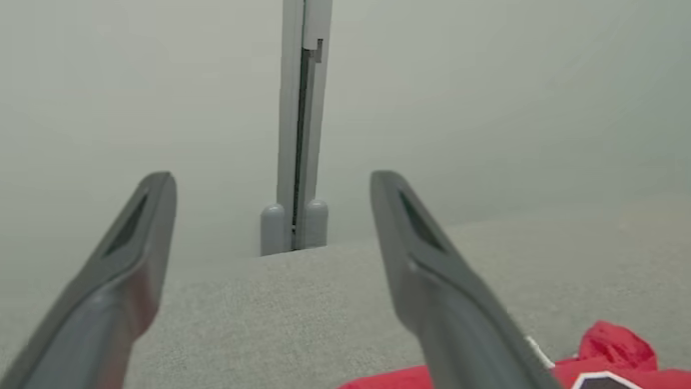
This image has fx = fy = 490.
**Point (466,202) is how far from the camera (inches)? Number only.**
36.2

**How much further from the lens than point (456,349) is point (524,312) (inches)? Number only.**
13.0

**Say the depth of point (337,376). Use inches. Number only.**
12.8

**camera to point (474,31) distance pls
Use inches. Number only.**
29.5

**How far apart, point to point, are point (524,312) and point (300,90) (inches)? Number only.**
17.2

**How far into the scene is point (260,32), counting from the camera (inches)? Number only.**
24.7

